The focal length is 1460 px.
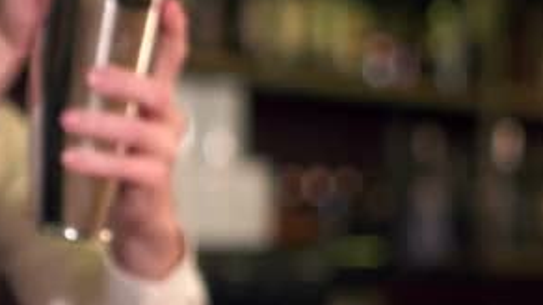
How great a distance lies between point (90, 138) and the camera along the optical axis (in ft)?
3.47

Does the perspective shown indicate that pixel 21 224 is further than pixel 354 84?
No

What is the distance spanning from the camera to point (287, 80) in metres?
3.14

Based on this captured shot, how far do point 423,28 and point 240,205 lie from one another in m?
1.01

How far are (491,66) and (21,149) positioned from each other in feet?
7.05

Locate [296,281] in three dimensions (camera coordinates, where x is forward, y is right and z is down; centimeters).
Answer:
(282, 5, 25)

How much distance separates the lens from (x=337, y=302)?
10.8ft

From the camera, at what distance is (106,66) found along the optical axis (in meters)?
1.05

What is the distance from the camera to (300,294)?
112 inches

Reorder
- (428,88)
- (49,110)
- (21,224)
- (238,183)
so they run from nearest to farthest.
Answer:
(49,110) → (21,224) → (238,183) → (428,88)

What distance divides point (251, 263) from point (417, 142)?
0.99 metres

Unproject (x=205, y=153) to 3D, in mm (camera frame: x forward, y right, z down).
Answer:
(2810, -127, 2)

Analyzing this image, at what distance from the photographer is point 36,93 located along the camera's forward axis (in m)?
1.08

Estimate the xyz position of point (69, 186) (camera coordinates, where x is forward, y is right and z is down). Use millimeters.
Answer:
(1068, -149, 25)

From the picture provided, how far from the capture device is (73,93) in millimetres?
1050

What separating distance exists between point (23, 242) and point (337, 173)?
74.8 inches

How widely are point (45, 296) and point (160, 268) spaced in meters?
0.25

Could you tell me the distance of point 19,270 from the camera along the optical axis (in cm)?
159

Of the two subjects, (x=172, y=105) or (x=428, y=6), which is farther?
(x=428, y=6)

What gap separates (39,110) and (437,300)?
2.85 meters

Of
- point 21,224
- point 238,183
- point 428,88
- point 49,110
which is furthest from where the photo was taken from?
point 428,88

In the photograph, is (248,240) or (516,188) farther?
(516,188)

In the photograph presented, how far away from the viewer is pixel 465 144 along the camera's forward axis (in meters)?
3.85
